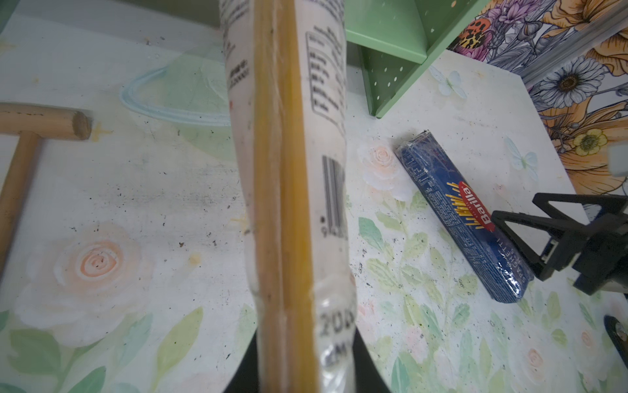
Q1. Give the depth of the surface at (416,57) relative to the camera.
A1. 27.6 centimeters

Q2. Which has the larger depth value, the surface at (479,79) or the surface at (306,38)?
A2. the surface at (479,79)

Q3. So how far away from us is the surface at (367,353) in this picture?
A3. 6.6 centimeters

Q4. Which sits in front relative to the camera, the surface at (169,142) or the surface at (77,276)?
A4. the surface at (77,276)

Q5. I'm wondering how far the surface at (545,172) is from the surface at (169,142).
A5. 78.5 centimeters

